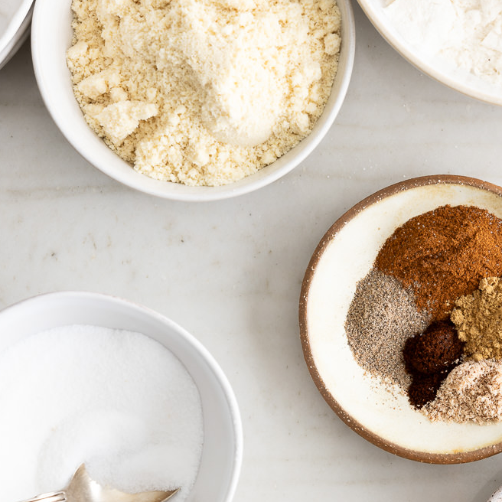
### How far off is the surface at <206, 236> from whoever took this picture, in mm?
about 379 mm

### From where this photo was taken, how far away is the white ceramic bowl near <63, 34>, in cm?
about 34.9 cm

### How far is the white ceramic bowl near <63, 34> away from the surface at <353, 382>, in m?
about 0.175 m

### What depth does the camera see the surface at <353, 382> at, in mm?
about 365 mm

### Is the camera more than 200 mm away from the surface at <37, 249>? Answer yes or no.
yes

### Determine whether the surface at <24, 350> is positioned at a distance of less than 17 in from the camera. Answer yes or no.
yes

